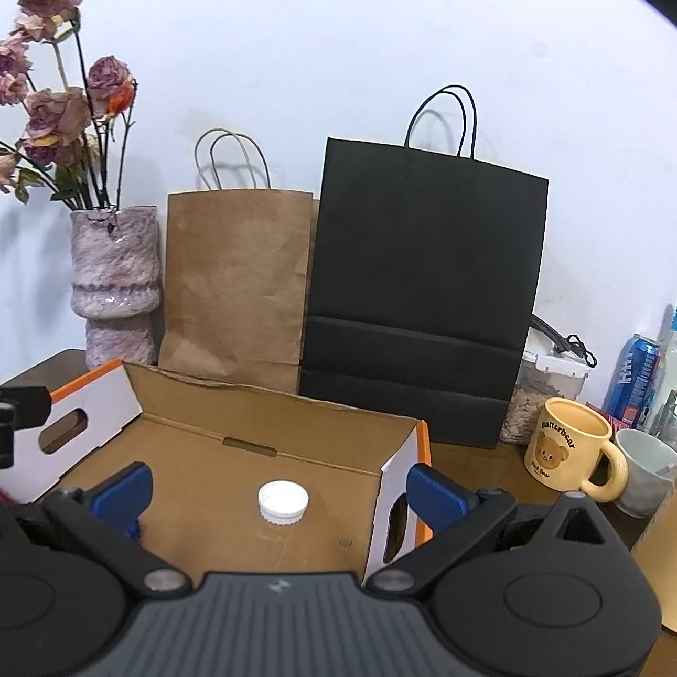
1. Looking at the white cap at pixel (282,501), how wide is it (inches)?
about 1.6 inches
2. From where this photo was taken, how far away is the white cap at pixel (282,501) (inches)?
about 12.0 inches
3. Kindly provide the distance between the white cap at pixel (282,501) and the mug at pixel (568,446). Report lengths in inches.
about 12.0 inches
